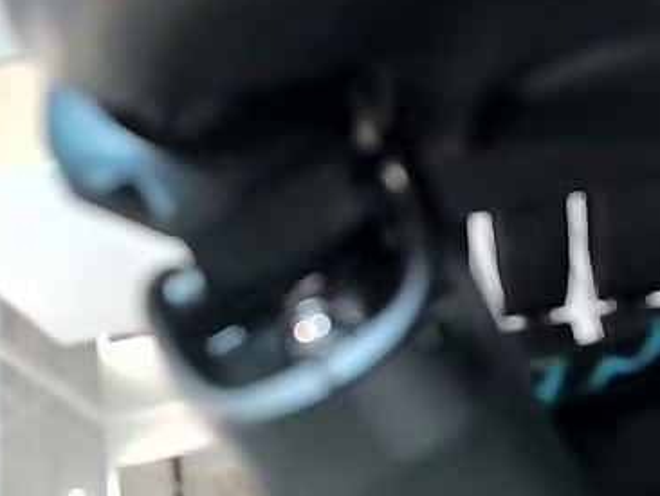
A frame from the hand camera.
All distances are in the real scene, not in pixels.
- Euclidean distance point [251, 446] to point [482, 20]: 5.3cm.
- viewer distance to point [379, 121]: 6.6cm.
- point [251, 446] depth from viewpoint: 5.7cm.
